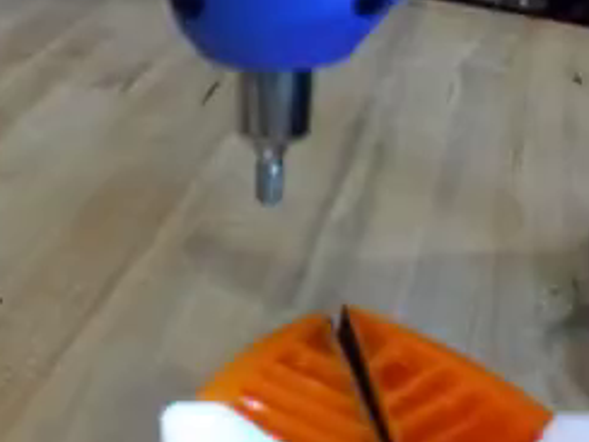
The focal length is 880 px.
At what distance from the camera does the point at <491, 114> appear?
Around 0.736 m.

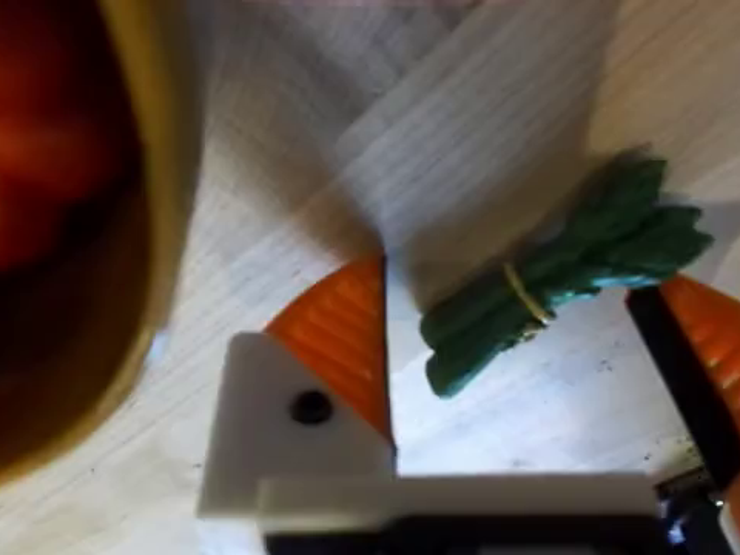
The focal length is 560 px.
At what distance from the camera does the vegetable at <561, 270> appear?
Around 0.175 m.

